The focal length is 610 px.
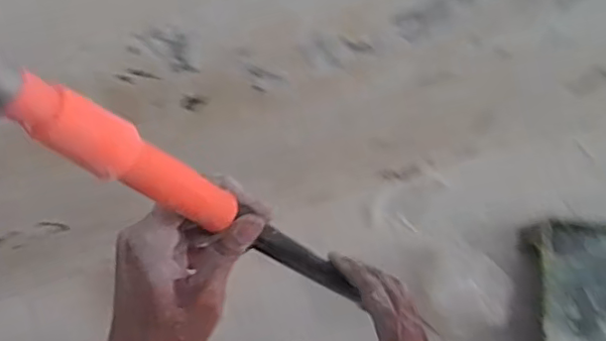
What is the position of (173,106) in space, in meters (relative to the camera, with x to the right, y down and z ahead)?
(-0.147, -0.072, 0.674)

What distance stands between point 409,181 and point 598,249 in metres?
0.303

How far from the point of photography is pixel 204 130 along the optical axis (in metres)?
0.718

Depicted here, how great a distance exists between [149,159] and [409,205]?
30.37 inches

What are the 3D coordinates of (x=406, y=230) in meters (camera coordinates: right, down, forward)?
(0.170, 0.101, 1.027)

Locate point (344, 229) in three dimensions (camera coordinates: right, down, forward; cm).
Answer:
(6.8, 9.9, 101.4)

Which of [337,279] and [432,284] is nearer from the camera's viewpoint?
[337,279]

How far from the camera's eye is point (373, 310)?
50.1 cm

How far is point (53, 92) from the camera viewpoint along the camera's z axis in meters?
0.249

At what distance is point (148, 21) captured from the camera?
1.841 ft

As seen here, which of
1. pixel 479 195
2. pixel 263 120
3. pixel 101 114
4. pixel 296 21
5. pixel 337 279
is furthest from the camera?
pixel 479 195

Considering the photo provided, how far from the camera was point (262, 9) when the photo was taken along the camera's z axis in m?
0.600

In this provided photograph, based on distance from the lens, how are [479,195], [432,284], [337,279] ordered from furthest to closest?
1. [479,195]
2. [432,284]
3. [337,279]

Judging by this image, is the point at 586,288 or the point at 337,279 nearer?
the point at 337,279

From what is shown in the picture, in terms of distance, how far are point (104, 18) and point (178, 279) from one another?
0.275 meters

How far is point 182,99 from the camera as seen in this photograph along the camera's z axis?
672mm

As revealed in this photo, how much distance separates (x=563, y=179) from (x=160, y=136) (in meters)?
0.724

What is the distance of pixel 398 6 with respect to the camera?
2.251ft

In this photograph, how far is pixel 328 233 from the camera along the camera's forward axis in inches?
39.41

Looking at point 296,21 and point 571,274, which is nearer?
point 296,21

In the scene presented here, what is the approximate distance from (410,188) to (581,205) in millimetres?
291

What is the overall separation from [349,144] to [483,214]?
0.925 ft

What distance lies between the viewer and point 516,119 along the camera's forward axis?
107.7 centimetres
